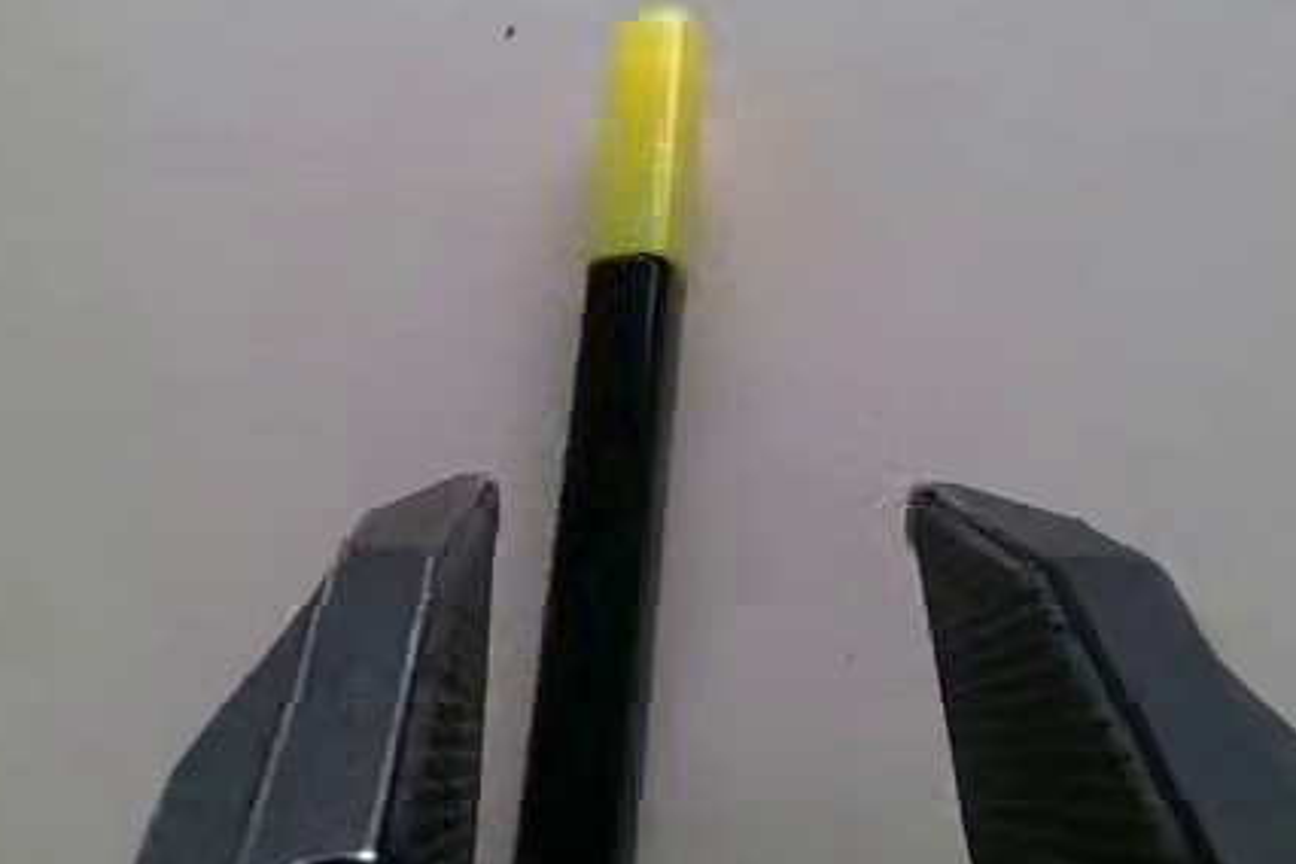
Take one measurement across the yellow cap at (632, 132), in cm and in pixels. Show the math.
True size ≈ 1.3 cm
Endpoints: (590, 129), (702, 137)
Size in the image = √((702 − 590)² + (137 − 129)²) = 112 px
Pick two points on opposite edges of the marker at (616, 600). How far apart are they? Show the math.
True size ≈ 1.1 cm
Endpoints: (548, 594), (657, 604)
Size in the image = √((657 − 548)² + (604 − 594)²) = 109 px
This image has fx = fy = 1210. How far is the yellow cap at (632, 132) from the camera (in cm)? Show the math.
Depth = focal length × true size ÷ size in the image = 1210 × 1.3 ÷ 112 = 14.0 cm
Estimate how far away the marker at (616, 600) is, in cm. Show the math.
Depth = focal length × true size ÷ size in the image = 1210 × 1.1 ÷ 109 = 12.2 cm
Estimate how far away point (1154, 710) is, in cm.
6.5
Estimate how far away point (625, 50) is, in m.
0.14
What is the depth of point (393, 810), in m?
0.06
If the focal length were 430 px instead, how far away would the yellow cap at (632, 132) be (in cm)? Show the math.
Depth = focal length × true size ÷ size in the image = 430 × 1.3 ÷ 112 = 5.0 cm
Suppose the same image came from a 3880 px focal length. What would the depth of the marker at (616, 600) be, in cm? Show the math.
Depth = focal length × true size ÷ size in the image = 3880 × 1.1 ÷ 109 = 39.2 cm
